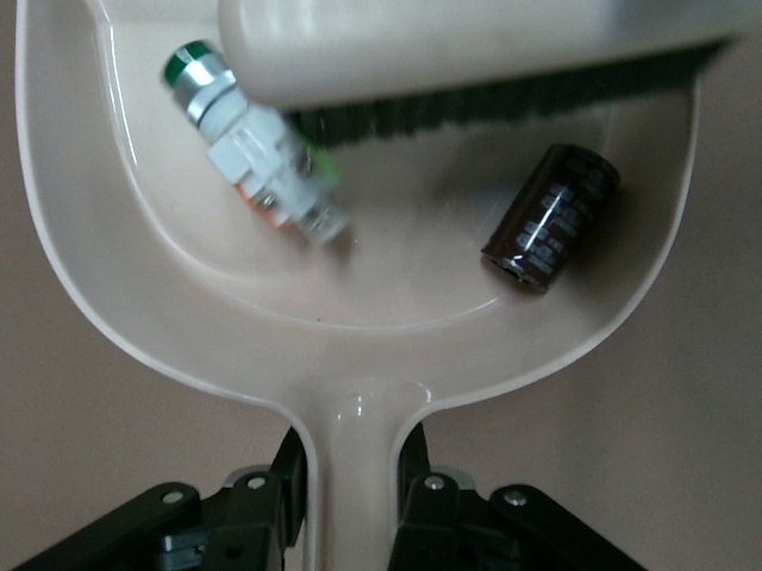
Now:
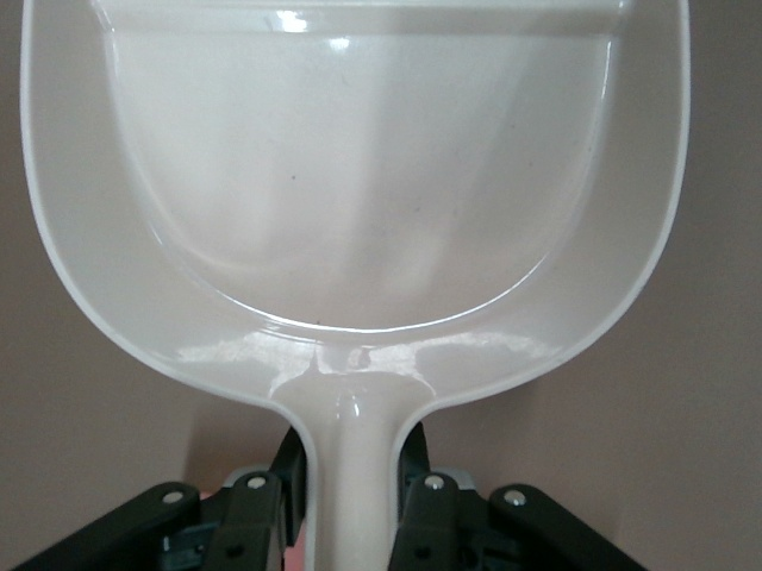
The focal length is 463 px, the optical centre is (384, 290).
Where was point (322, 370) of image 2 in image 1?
moved
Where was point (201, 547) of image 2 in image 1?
on the gripper
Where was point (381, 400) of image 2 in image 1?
moved
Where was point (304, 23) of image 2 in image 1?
out of view
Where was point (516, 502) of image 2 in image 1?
on the gripper
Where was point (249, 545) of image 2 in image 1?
on the gripper
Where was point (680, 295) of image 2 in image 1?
[690, 381]
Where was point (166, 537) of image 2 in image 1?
on the gripper
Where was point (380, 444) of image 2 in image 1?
moved
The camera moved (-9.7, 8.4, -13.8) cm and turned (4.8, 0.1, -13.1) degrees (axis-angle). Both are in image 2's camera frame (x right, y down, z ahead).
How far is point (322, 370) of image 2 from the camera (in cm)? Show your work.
Match in image 1: it moved, so can't triangulate
Estimated depth ≈ 17.0 cm
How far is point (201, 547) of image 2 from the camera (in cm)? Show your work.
Match in image 1: it moves with the camera, so can't triangulate
Estimated depth ≈ 10.7 cm
